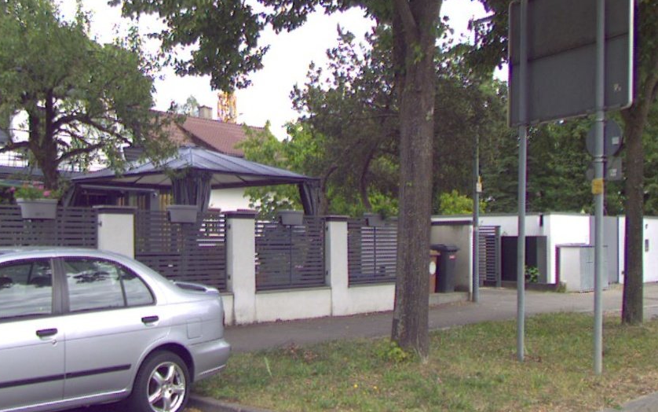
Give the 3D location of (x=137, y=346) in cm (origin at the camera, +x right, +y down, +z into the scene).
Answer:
(-147, 104, 586)

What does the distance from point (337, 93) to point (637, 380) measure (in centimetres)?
953

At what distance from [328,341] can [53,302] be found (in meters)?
5.34

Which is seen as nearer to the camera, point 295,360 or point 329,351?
point 295,360

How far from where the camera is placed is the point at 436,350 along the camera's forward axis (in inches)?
383

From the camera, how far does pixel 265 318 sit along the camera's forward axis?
12808mm

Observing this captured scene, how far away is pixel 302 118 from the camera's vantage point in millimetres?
17023

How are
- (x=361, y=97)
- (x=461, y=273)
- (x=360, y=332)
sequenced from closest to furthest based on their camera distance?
(x=360, y=332), (x=361, y=97), (x=461, y=273)

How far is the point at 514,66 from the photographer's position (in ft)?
33.4

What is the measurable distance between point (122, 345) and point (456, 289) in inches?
499

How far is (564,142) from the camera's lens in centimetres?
4537

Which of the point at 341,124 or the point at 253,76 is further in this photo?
the point at 341,124

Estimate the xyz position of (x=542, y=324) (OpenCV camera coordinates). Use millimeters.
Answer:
(3191, 1764, 12904)

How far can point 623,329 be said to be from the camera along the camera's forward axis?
1279 centimetres

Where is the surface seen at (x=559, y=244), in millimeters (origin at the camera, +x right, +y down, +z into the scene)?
(6231, 1069, 23517)

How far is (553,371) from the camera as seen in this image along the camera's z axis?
8379 mm

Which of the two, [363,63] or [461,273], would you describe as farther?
[461,273]

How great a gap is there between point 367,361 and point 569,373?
6.46 ft

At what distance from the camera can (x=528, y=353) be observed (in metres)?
9.70

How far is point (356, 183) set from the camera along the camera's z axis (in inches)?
855

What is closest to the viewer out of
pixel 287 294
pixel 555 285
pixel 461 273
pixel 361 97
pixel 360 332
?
pixel 360 332

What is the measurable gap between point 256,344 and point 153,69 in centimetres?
443

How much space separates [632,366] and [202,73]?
7038mm
